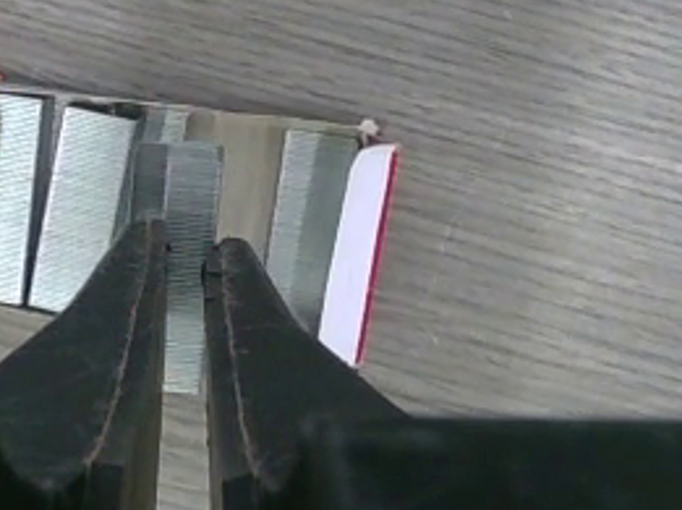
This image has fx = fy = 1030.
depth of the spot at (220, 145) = 6.6 inches.
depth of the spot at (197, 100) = 6.8 inches.
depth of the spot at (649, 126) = 6.9 inches.
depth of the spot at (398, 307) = 7.2 inches.
